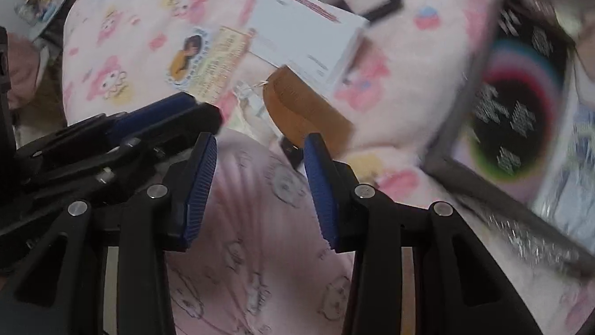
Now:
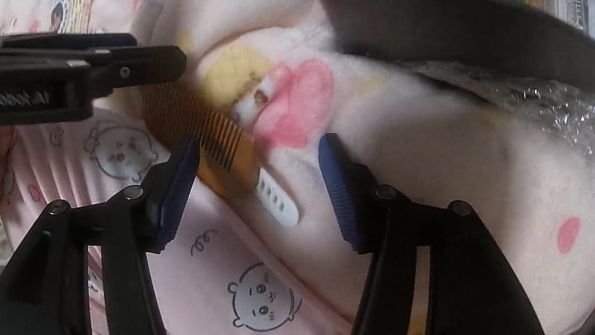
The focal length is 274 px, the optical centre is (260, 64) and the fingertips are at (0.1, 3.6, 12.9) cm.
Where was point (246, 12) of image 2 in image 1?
[380, 135]
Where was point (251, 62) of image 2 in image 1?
[376, 166]
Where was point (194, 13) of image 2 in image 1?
[350, 123]
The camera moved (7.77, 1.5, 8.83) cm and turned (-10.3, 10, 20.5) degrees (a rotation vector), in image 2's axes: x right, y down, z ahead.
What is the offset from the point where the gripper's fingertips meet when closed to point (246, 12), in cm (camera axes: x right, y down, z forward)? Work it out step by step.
Match in image 1: (380, 135)
Lens distortion: too large to triangulate
Estimated depth ≈ 13.4 cm
Right of the camera = (x - centre x) · depth / focal length = (246 - 260) · 13.4 / 274 = -0.7 cm
Down from the camera = (y - centre y) · depth / focal length = (12 - 64) · 13.4 / 274 = -2.5 cm
From the fingertips = (right, down, depth) - fingertips = (-0.7, -2.5, 13.4) - (0.1, 3.6, 12.9) = (-0.8, -6.1, 0.5) cm
Between the fingers? no
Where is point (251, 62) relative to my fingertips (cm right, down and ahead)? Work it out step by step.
Match in image 1: (376, 166)
Lens distortion: too large to triangulate
Estimated depth ≈ 12.7 cm
Right of the camera = (x - centre x) · depth / focal length = (251 - 260) · 12.7 / 274 = -0.4 cm
Down from the camera = (y - centre y) · depth / focal length = (62 - 64) · 12.7 / 274 = -0.1 cm
From the fingertips = (right, down, depth) - fingertips = (-0.4, -0.1, 12.7) - (0.1, 3.6, 12.9) = (-0.5, -3.7, -0.2) cm
Between the fingers? no
